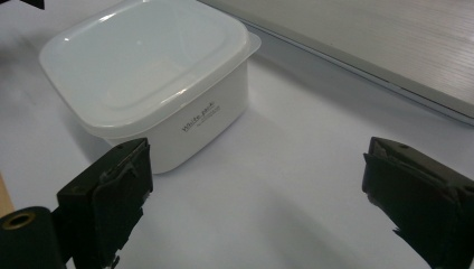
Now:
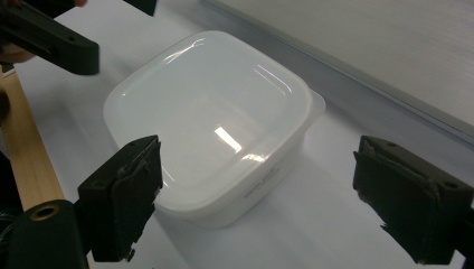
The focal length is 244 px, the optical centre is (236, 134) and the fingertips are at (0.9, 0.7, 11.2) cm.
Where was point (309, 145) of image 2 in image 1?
[254, 97]
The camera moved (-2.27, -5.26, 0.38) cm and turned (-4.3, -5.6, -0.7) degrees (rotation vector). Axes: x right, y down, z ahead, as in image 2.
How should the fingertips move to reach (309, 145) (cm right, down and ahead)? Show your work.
Match in image 1: (254, 97)
Lens distortion: small
Without the rotation = (254, 97) rotated by (4.3, 5.6, 0.7) degrees = (279, 78)
Disparity in y = 78 - 145 = -67 px
Pixels from centre = 78 - 134 = -56 px
Depth = (focal length * move down - pixels from centre * move ahead) / disparity = (244 * (-5.26) - (-56) * 0.38) / (-67) = (-1283.44 - (-21.28)) / (-67) = -1262.16 / (-67) = 18.8 cm
Right of the camera = (x - centre x) * depth / focal length = (309 - 236) * 18.8 / 244 = 5.6 cm
Down from the camera = (y - centre y) * depth / focal length = (145 - 134) * 18.8 / 244 = 0.8 cm
From the fingertips = (right, down, depth) - fingertips = (5.6, 0.8, 18.8) - (0.9, 0.7, 11.2) = (4.7, 0.1, 7.6) cm
Is that point where the fingertips would close? no
